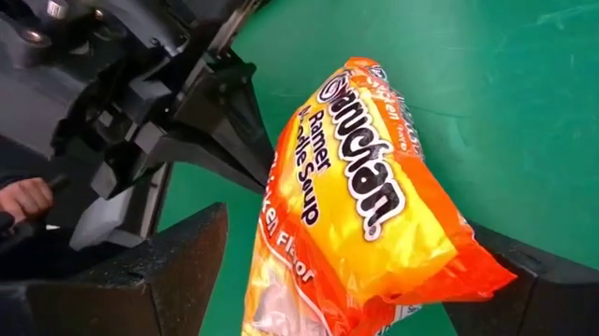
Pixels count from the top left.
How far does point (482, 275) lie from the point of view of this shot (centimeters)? ~6.9 centimeters
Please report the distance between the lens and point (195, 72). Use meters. ~0.162 meters
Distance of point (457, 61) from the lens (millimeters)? ~150 millimeters
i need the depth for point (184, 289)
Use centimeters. ~7.3 centimeters
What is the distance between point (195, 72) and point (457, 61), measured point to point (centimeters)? ~13.2 centimeters
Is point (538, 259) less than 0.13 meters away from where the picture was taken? yes
